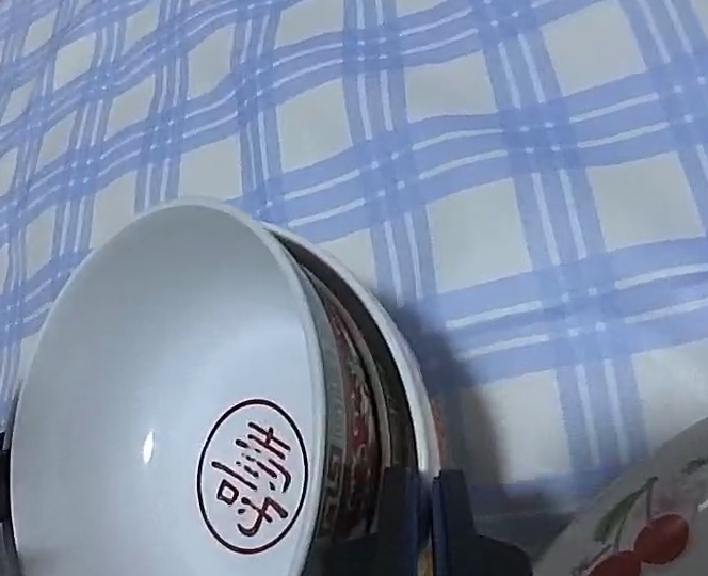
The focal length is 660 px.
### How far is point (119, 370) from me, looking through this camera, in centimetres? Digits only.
17.8

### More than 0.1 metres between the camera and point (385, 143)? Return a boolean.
true

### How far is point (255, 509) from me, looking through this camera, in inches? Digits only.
6.4

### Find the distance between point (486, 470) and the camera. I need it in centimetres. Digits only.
17.0

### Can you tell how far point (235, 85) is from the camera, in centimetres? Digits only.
25.9

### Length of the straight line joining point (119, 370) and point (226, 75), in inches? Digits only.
5.6

